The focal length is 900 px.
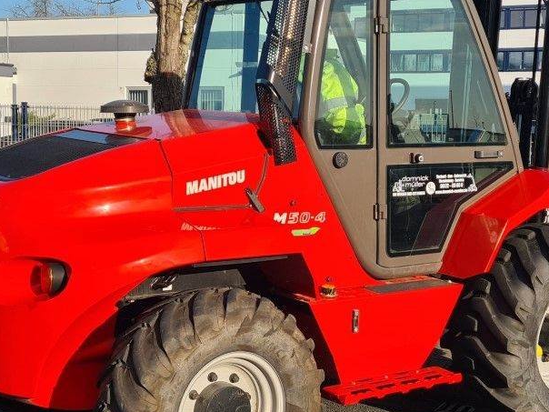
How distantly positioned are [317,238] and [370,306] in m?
0.44

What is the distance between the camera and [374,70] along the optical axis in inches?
179

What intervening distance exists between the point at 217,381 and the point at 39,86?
135 ft

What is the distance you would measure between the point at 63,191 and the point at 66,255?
276mm

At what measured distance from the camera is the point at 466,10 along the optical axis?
488 cm

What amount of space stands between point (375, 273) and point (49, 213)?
5.59 ft

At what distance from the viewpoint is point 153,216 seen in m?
3.96

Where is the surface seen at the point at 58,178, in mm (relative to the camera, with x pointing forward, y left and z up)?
(3942, 942, 120)

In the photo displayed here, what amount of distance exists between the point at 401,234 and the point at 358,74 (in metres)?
0.88

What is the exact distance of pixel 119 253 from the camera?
12.8 ft

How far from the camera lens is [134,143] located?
419 centimetres

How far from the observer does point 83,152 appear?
13.9 ft

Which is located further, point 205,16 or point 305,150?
point 205,16

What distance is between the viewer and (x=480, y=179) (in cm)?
502

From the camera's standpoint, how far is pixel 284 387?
4151 mm

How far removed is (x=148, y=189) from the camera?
3.96m

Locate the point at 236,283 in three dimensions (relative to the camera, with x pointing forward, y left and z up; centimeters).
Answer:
(457, 19, -39)

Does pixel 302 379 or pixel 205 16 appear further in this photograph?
pixel 205 16

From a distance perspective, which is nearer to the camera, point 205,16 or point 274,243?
point 274,243

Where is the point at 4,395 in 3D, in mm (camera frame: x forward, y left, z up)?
(3972, 1177, -826)

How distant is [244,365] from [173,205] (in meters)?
0.81
